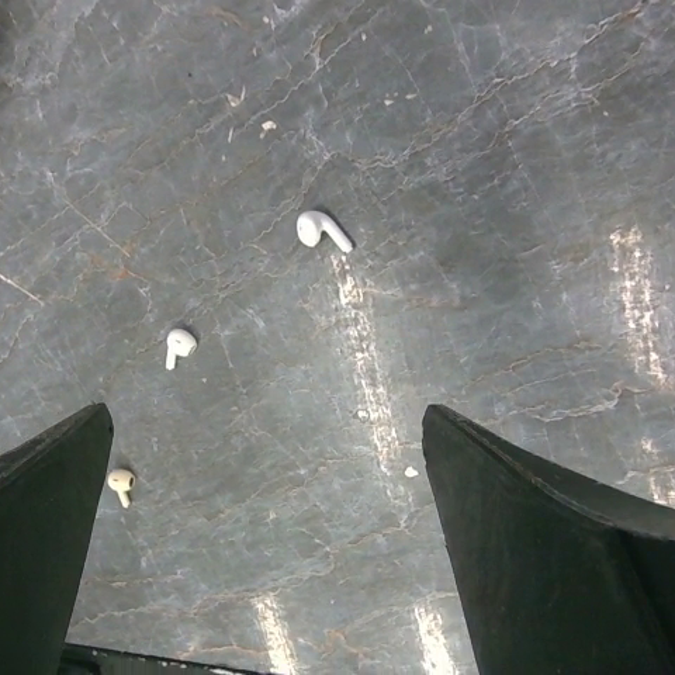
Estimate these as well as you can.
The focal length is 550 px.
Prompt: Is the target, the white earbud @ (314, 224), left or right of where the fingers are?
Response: Looks like right.

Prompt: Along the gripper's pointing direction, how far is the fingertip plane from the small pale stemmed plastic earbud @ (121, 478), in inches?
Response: Approximately 3.8in.

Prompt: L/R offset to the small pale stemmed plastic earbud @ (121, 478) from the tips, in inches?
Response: Something like 4.1in left.

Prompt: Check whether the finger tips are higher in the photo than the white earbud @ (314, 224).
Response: No.

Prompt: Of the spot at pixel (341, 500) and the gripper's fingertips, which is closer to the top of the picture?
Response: The gripper's fingertips are closer to the top edge than the spot at pixel (341, 500).

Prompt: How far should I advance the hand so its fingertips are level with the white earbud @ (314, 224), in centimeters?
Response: 14.8cm more.

